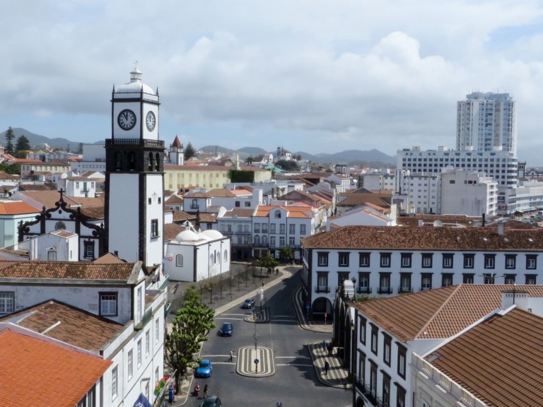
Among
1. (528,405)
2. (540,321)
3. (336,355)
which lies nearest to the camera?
(528,405)

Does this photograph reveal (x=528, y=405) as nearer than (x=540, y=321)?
Yes

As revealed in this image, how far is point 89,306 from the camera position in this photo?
23.5 m

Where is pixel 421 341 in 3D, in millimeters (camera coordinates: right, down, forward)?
(5531, 5118, 23934)

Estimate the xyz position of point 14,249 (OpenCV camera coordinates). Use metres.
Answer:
(-20.33, 3.61, 50.22)

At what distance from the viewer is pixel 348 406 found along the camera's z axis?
34193 mm

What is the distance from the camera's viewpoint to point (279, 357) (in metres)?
42.3

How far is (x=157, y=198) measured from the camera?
49765 millimetres

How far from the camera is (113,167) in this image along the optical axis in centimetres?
4756

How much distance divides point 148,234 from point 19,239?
17200 mm

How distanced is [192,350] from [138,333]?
34.4 ft

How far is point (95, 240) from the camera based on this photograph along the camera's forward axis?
2219 inches

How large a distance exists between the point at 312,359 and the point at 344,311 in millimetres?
3868

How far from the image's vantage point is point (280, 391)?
1418 inches

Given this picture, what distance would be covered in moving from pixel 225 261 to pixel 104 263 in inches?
1906

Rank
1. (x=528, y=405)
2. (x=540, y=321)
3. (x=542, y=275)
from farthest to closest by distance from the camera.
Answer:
(x=542, y=275) → (x=540, y=321) → (x=528, y=405)

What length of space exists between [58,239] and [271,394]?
21.6 meters

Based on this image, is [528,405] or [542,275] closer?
[528,405]

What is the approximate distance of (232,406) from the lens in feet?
109

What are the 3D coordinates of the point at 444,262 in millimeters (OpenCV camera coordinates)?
(14060, 4807, 52675)

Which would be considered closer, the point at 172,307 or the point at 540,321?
the point at 540,321

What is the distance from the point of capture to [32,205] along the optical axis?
76.0m

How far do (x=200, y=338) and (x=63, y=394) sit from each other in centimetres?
2044
